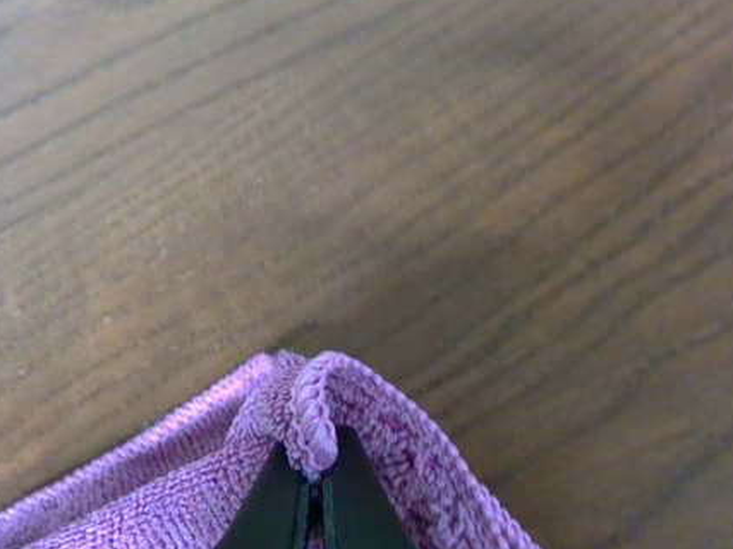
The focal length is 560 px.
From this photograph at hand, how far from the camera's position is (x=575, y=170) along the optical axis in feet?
0.445

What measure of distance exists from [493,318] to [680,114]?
6.5 cm

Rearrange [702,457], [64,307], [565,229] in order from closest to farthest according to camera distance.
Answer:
[702,457] → [565,229] → [64,307]

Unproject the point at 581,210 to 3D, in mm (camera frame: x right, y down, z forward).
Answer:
(49, -15, 132)

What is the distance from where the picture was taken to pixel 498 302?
12.8 centimetres

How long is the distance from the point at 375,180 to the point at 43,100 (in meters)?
0.130

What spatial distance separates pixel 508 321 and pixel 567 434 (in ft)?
0.085

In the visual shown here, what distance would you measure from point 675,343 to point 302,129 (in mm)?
105

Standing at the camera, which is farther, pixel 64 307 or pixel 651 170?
pixel 64 307

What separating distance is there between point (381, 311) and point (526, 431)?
40 millimetres

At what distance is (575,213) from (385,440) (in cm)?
7.5

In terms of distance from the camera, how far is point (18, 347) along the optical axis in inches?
5.99

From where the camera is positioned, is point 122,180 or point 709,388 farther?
point 122,180

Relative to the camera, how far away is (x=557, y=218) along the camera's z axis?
13.3 centimetres

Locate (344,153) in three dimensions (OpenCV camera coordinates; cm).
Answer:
(-0.6, -3.3, 15.1)

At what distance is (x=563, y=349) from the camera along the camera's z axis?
122 mm

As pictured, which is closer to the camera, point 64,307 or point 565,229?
point 565,229

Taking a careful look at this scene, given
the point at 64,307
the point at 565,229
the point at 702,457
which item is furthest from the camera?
the point at 64,307

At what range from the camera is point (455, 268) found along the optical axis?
0.437 feet

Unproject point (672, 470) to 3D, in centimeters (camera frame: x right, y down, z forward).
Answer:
(5.7, 3.7, 11.0)

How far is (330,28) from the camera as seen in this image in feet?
0.553

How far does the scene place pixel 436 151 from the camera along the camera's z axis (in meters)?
0.145

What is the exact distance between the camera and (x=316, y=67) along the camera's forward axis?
0.538 ft
